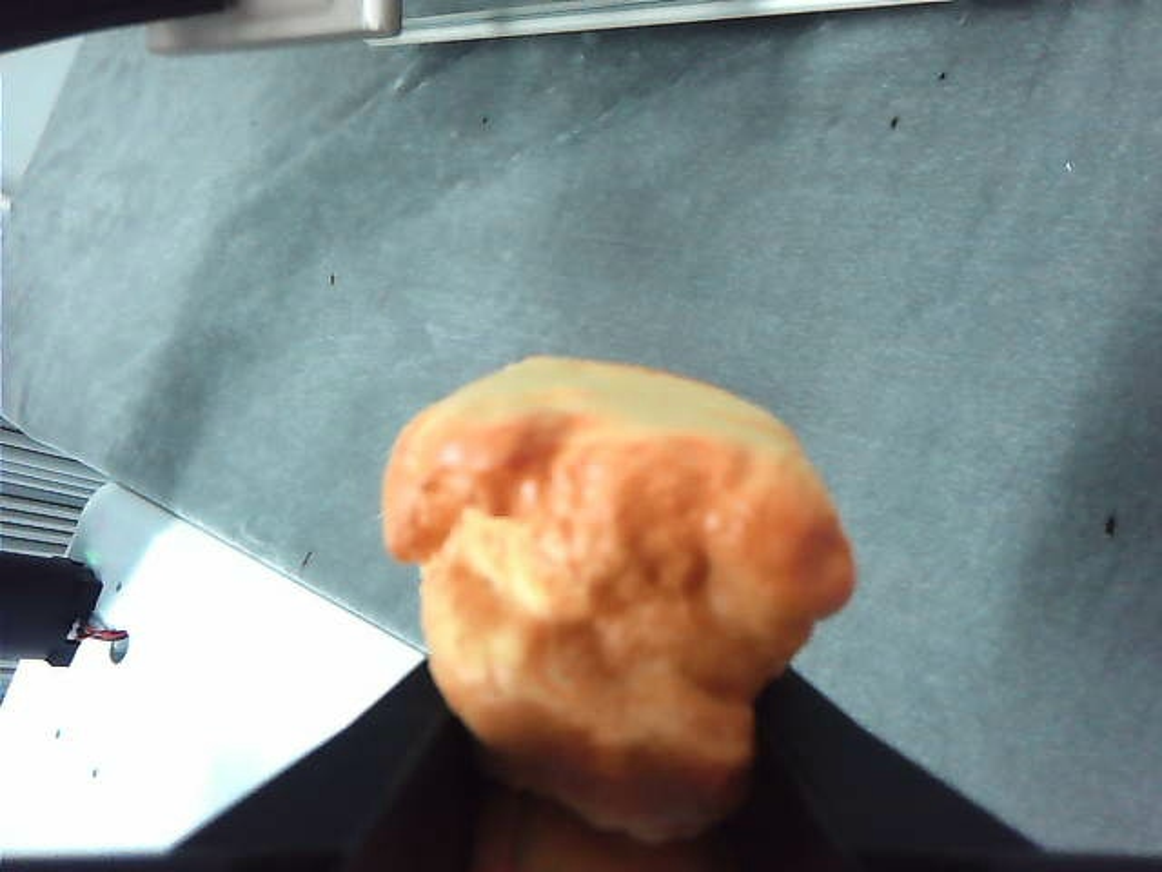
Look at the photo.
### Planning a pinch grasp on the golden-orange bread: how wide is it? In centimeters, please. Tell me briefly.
Around 4.7 centimetres, I'd say.

